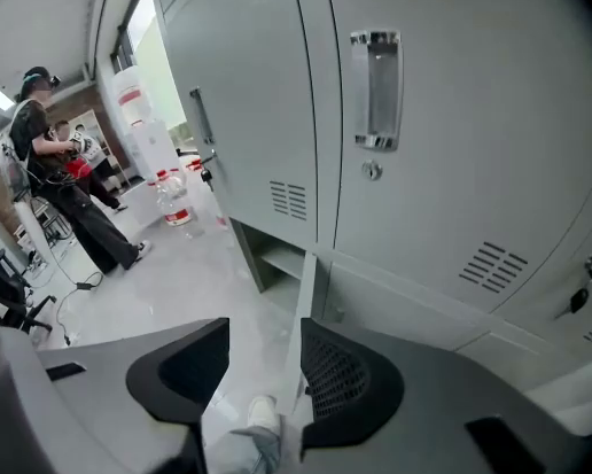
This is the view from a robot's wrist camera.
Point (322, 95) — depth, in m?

Depth: 0.146 m.

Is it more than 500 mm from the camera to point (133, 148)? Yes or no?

yes

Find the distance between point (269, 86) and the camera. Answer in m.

Maybe 0.163 m.

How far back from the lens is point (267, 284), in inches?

Maybe 29.4 in.

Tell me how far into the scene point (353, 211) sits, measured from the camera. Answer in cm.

Approximately 21.8 cm.

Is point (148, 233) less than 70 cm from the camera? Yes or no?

no

